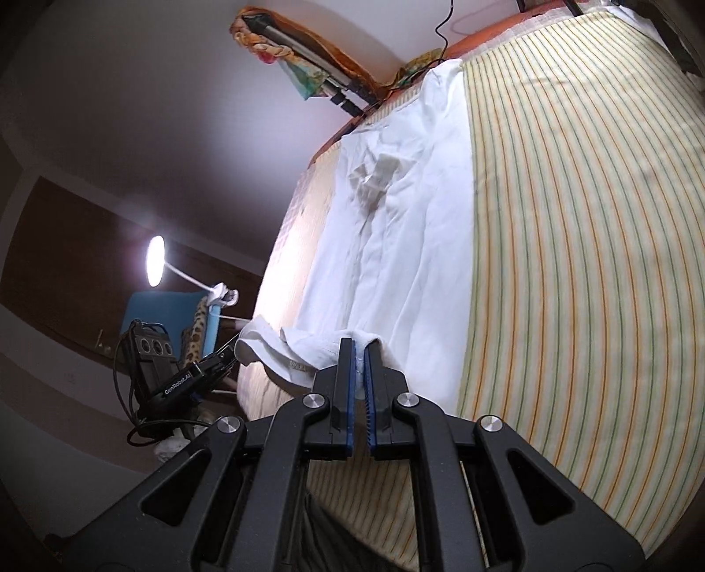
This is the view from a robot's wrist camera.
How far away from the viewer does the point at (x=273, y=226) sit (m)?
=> About 1.253 m.
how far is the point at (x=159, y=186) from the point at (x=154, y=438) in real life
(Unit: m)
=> About 1.260 m.
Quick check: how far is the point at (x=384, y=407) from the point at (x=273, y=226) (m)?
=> About 1.272 m.
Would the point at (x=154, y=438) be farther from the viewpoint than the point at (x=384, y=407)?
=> Yep.
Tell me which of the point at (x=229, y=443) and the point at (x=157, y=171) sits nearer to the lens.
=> The point at (x=229, y=443).
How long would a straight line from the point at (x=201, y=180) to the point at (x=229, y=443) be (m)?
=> About 1.145 m.
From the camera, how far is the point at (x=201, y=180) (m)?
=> About 0.934 m.
